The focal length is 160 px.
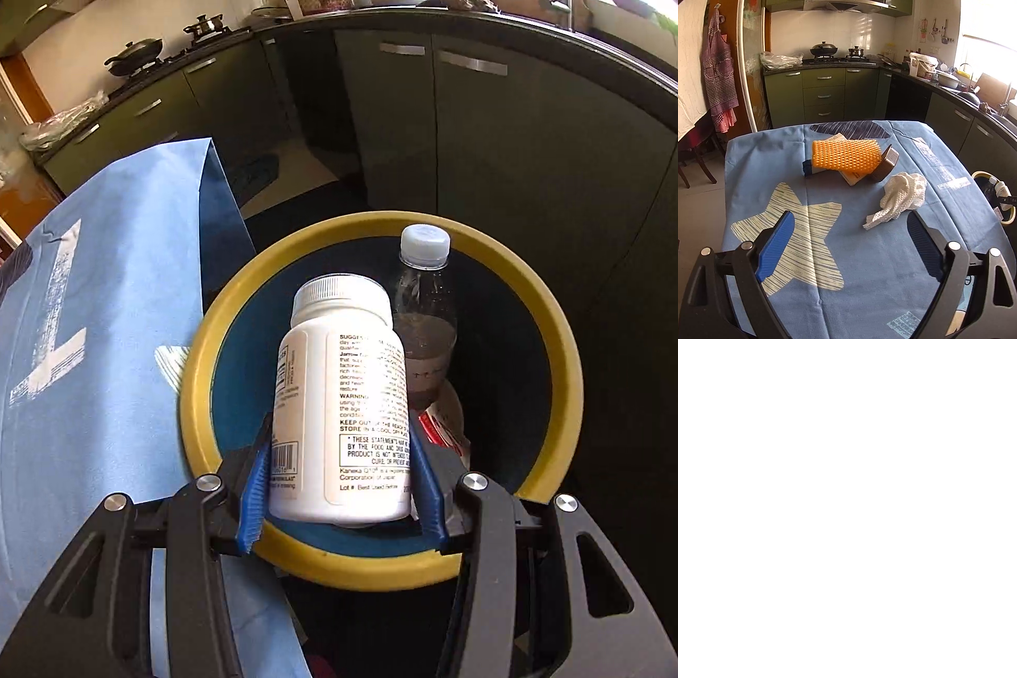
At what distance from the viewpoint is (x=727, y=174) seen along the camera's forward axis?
34.2cm

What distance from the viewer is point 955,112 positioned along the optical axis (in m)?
0.805

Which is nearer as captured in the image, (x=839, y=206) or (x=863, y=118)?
(x=839, y=206)

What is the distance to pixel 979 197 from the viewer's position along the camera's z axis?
0.983 feet

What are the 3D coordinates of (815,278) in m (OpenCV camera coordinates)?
(-0.047, 0.155, 0.188)

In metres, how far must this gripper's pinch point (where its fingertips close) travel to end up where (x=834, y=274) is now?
0.133

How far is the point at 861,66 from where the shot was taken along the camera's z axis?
1523mm

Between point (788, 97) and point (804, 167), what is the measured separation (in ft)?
5.156

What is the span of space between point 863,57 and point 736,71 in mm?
1496

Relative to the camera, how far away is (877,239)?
23.9 cm

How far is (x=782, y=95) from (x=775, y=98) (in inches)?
3.10

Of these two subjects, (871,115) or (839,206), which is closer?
(839,206)

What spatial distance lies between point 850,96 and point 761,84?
40.30 inches

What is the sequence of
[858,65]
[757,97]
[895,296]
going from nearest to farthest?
[895,296]
[757,97]
[858,65]

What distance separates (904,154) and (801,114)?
161.5 centimetres

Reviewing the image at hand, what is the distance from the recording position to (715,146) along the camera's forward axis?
5.129 ft

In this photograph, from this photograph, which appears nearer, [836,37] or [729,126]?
[729,126]

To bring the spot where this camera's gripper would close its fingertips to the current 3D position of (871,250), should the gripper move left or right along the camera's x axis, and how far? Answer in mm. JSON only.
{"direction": "right", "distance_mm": 35}

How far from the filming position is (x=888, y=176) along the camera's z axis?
0.343 metres

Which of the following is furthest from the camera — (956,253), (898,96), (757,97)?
(898,96)

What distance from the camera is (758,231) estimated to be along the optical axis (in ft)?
0.767

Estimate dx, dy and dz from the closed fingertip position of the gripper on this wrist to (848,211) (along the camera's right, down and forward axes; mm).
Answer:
(0, 38, 148)

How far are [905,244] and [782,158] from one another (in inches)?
12.98

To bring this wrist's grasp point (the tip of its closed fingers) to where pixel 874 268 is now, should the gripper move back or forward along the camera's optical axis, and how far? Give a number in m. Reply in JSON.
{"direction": "forward", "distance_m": 0.072}

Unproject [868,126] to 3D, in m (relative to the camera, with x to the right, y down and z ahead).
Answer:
(0.062, -0.129, 0.466)

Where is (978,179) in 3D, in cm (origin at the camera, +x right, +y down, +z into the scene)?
(47.8, 3.5, 44.4)

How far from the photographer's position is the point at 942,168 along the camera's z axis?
1.230 feet
